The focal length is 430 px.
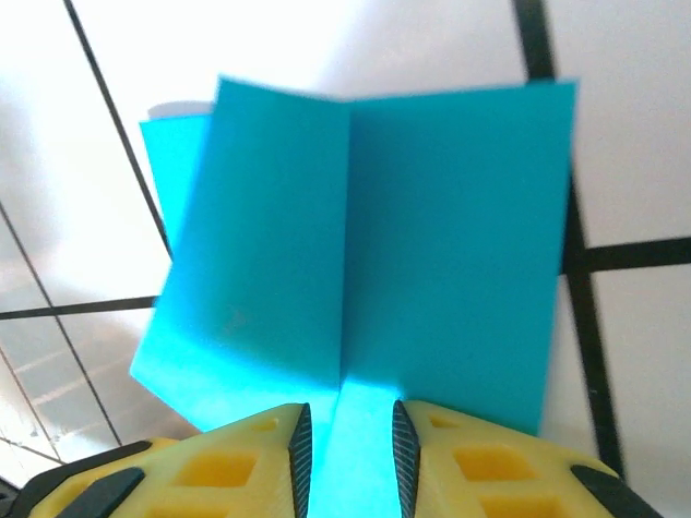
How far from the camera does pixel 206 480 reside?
0.072m

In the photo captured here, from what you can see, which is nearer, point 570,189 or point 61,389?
point 570,189

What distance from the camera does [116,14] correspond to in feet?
0.323

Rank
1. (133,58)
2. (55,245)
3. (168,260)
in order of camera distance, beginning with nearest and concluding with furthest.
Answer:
(133,58), (168,260), (55,245)

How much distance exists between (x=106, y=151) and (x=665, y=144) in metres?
0.127

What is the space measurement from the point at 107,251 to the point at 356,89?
106mm

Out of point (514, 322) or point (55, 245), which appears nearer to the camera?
point (514, 322)

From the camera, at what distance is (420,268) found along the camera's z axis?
80 millimetres

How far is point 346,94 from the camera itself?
0.249 ft

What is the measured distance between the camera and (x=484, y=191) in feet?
0.228

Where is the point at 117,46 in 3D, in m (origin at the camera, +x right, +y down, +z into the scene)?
(-0.054, -0.051, 0.102)

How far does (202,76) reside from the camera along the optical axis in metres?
0.092

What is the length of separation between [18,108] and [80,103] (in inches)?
1.45

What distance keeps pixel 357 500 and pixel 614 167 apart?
0.324ft

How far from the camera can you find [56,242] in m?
0.156

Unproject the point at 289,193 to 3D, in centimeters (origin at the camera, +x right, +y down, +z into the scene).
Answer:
(-1.1, -1.3, 8.3)

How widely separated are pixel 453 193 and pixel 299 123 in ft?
0.100

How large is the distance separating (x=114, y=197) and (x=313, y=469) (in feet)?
0.316

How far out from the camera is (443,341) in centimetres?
8.3

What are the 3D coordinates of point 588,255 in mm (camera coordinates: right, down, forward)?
(37, 0, 65)

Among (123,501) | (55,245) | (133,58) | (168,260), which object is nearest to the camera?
(123,501)

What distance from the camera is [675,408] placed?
0.216 feet

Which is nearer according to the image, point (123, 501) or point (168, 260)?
point (123, 501)
